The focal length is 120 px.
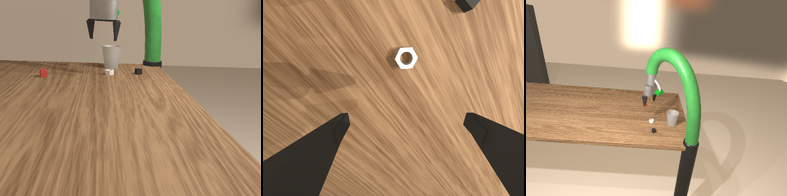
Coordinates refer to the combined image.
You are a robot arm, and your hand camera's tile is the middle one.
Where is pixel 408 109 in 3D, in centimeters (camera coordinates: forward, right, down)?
(24.9, 3.3, 2.5)

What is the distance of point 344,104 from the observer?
245 mm

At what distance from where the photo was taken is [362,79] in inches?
8.75

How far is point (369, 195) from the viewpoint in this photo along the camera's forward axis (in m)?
0.383

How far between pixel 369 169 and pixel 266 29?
0.364m

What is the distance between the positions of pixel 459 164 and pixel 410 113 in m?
0.211

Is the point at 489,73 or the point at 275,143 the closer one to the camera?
the point at 489,73

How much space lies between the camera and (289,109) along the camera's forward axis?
0.823 feet

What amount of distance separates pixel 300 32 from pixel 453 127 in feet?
1.117

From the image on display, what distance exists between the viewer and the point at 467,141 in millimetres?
285

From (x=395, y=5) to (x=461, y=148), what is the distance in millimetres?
333

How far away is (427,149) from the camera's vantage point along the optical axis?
0.297 meters

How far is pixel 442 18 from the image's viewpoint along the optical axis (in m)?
0.182

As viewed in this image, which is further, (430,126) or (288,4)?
(430,126)

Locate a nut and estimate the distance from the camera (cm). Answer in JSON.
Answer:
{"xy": [413, 58], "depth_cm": 19.0}

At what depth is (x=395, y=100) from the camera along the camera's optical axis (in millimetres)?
241

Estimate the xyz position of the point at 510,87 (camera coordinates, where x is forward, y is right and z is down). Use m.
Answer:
(0.227, 0.223, -0.021)

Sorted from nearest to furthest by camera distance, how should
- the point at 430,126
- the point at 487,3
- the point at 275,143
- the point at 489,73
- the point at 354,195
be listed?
the point at 487,3, the point at 489,73, the point at 430,126, the point at 275,143, the point at 354,195
